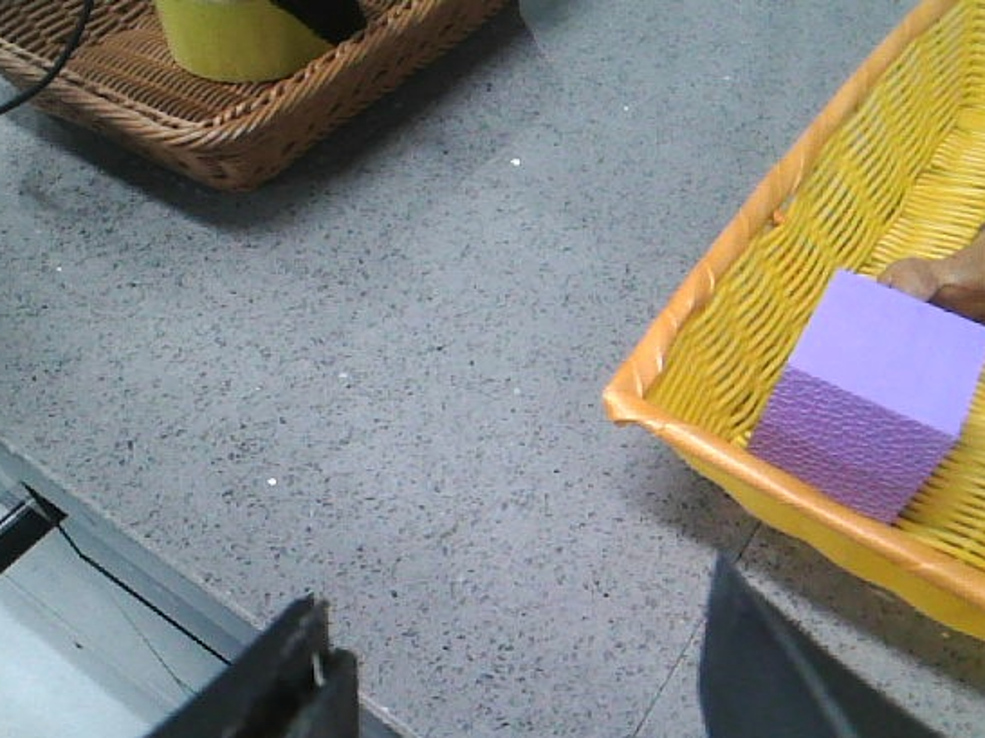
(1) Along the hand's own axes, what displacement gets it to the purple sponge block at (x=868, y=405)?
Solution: 119 mm right, 33 mm down, 187 mm forward
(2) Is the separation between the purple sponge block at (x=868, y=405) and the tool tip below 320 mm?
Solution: yes
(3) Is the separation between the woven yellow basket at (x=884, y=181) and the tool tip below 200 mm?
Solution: no
